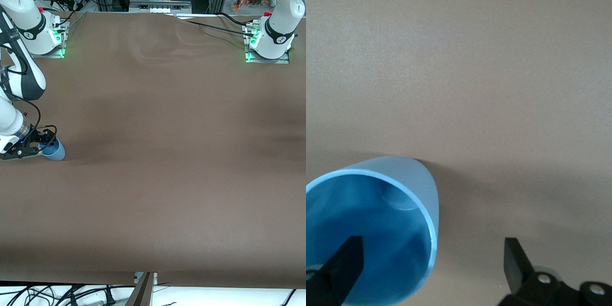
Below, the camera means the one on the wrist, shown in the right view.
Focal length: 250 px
Need to align with the cup at (368,223): what's my horizontal and vertical correction in inches? Answer: left: 2.2 inches and up: 0.1 inches
How deep is the cup at (368,223) relative to the fingertips, in the gripper's pointing direction in inches? Answer: 1.2 inches
